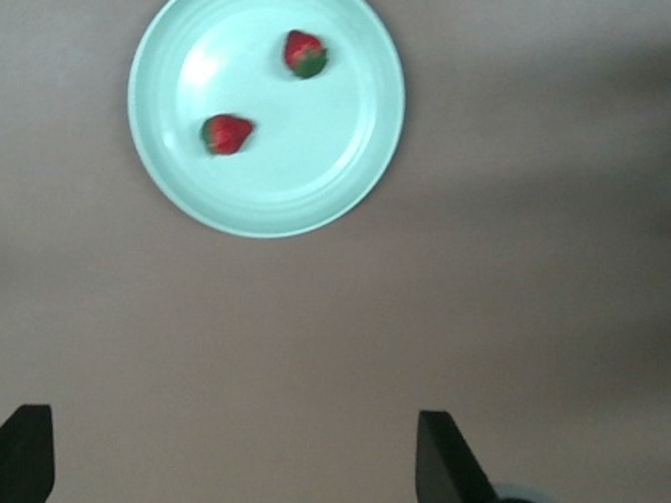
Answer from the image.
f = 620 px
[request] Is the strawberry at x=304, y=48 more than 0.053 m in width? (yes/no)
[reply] no
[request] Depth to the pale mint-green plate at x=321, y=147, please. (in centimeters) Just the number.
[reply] 47
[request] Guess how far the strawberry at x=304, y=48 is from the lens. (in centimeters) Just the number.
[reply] 43
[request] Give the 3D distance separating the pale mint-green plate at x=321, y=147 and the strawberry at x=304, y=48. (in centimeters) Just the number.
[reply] 8
